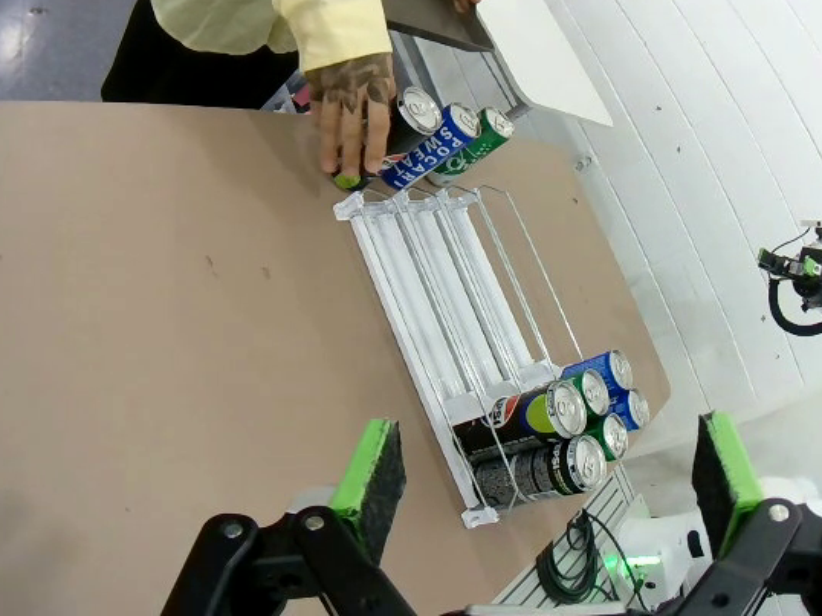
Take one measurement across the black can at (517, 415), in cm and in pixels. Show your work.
Actual size ≈ 5.6 cm
Edge pixels: (512, 396), (528, 449)
Size in the image = √((528 − 512)² + (449 − 396)²) = 55 px
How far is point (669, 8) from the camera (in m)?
1.83
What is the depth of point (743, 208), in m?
1.76
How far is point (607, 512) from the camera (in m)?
0.97
